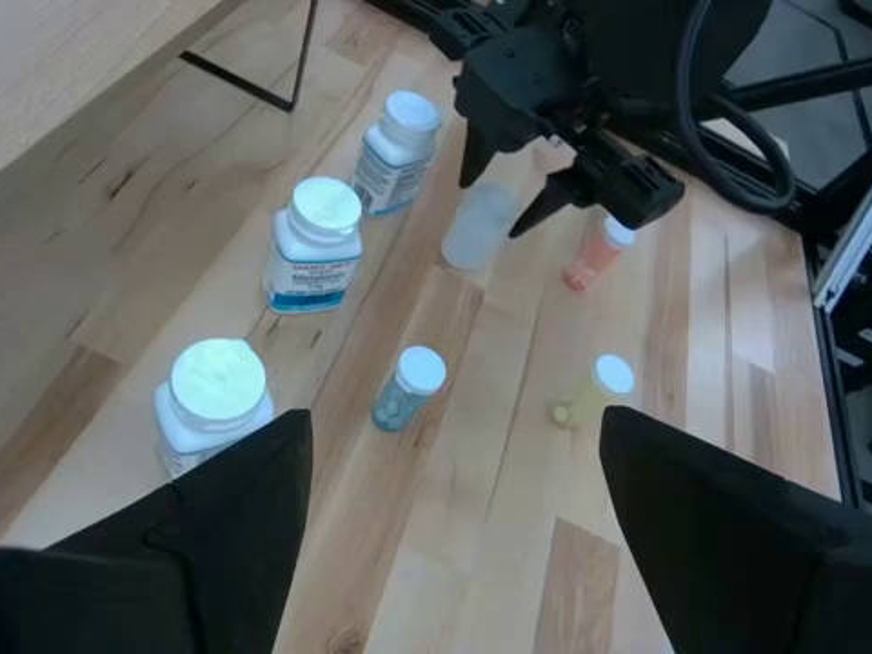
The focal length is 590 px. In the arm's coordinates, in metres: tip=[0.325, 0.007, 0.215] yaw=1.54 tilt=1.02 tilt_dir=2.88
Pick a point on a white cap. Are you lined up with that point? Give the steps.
White cap: pixel (420, 373)
Where the gripper would land if lowered straight down: (266, 632)
Offset right in the picture ≈ 0.055 m
Offset up in the picture ≈ 0.119 m
Picture right, in the arm's axes = (cos(yaw), sin(yaw)) = (cos(1.54), sin(1.54)) = (0.031, 1.000)
Picture up, in the arm's axes = (-sin(yaw), cos(yaw)) = (-1.000, 0.031)
Move = offset right · picture right + offset up · picture up = 0.055 · (0.031, 1.000) + 0.119 · (-1.000, 0.031) = (-0.117, 0.059) m
Target = tip + move = (0.325, 0.007) + (-0.117, 0.059) = (0.208, 0.066) m
Distance to move = √((-0.117)² + 0.059²) = 0.131 m
Lined up (within 0.02 m)? 0.131 ≥ 0.02, so no
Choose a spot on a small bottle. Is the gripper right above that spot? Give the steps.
Small bottle: pixel (395, 155)
Where the gripper would land if lowered straight down: (266, 632)
Offset right in the picture ≈ 0.037 m
Offset up in the picture ≈ 0.286 m
Picture right, in the arm's axes = (cos(yaw), sin(yaw)) = (cos(1.54), sin(1.54)) = (0.031, 1.000)
Picture up, in the arm's axes = (-sin(yaw), cos(yaw)) = (-1.000, 0.031)
Move = offset right · picture right + offset up · picture up = 0.037 · (0.031, 1.000) + 0.286 · (-1.000, 0.031) = (-0.285, 0.046) m
Target = tip + move = (0.325, 0.007) + (-0.285, 0.046) = (0.040, 0.053) m
Distance to move = √((-0.285)² + 0.046²) = 0.289 m
Lined up (within 0.02 m)? 0.289 ≥ 0.02, so no
